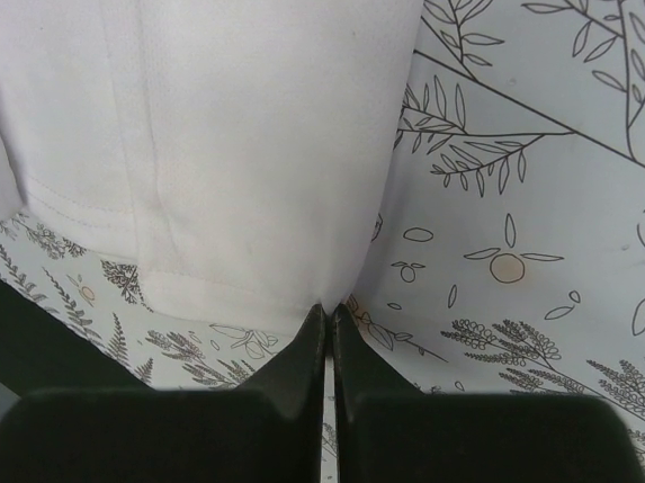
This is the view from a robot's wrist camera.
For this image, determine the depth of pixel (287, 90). about 4.6 inches
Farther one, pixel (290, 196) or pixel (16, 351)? pixel (16, 351)
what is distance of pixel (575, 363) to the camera about 4.8 inches
